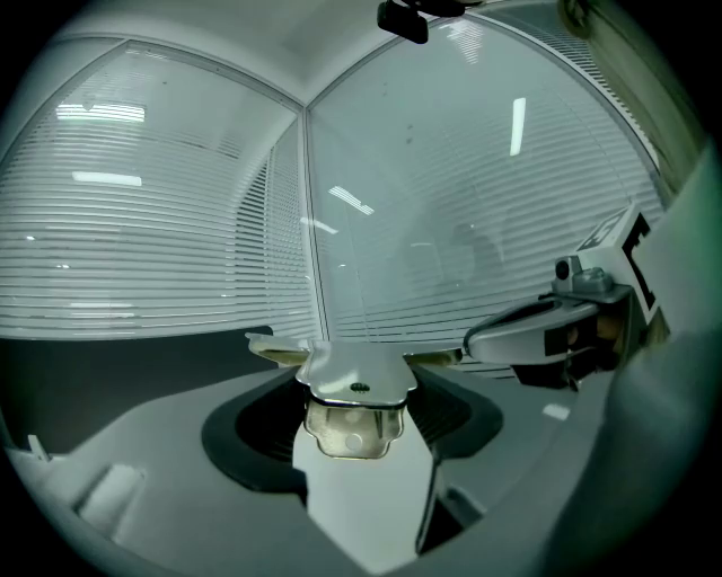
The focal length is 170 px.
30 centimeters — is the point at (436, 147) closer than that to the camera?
no
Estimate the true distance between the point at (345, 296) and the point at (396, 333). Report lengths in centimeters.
~20 centimeters
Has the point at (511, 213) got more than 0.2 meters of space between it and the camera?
yes
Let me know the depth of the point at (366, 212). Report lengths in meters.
~0.51 meters
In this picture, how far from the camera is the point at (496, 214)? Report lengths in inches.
~12 inches
